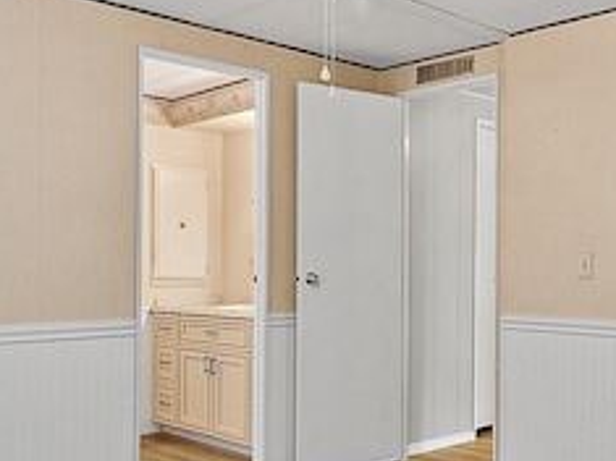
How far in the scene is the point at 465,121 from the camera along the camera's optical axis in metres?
5.36

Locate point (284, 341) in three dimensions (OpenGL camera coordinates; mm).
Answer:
(-113, -592, -4410)

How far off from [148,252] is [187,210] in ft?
1.34

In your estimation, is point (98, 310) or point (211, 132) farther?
point (211, 132)

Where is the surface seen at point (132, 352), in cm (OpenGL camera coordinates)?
(-77, -55, -380)

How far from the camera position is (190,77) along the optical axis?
199 inches

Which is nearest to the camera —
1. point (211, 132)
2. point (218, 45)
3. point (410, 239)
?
point (218, 45)

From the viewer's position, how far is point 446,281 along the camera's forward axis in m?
5.16

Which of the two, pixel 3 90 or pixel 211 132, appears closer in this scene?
pixel 3 90

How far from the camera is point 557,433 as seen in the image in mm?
3814

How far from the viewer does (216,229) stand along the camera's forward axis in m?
6.13

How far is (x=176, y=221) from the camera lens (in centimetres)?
588

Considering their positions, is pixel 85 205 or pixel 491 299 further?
pixel 491 299

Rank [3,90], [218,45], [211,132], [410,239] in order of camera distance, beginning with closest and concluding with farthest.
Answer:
[3,90] → [218,45] → [410,239] → [211,132]

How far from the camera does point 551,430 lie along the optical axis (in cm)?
384

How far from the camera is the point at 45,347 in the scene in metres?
3.56

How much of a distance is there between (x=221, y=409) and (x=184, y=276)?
124 cm

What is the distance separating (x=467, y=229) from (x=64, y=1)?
2798mm

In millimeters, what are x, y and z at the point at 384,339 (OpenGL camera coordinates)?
(436, -614, -4640)

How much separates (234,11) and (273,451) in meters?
2.18

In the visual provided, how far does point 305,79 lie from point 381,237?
3.12ft

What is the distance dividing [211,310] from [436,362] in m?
1.43

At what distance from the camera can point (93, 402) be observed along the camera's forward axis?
12.1 ft
